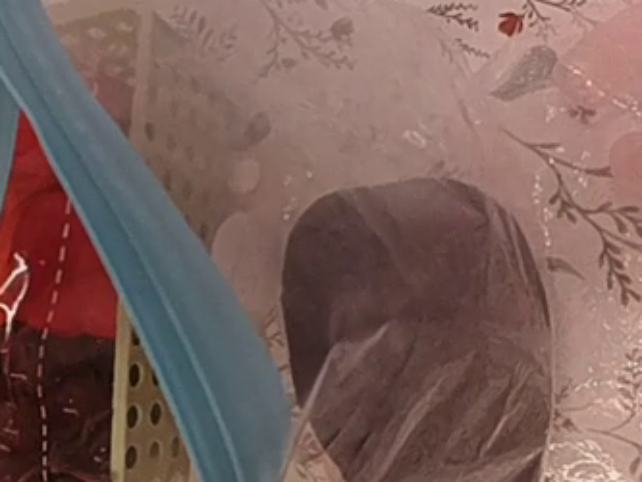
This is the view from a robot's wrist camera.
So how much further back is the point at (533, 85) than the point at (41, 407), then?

approx. 3.8cm

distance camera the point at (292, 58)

approx. 29.2cm

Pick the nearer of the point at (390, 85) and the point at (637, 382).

the point at (637, 382)

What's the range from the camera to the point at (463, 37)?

approx. 27.1cm

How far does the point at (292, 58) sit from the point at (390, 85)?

approx. 4.8cm

